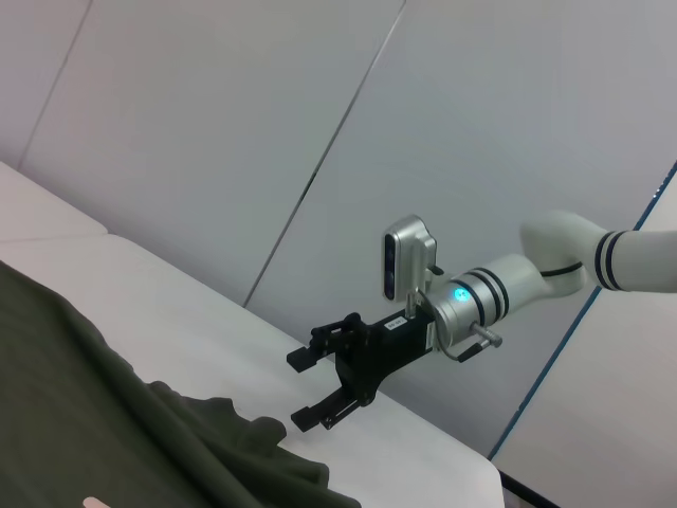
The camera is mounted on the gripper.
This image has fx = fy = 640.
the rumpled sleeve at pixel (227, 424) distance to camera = 52.0 centimeters.
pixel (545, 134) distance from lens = 78.2 centimeters.
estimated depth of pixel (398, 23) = 79.8 centimeters.
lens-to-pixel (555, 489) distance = 242.5 centimeters.
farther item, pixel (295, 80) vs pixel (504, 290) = Pixel (295, 80).
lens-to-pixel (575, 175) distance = 78.2 centimeters.
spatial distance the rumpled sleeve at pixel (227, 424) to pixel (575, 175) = 51.5 centimeters.
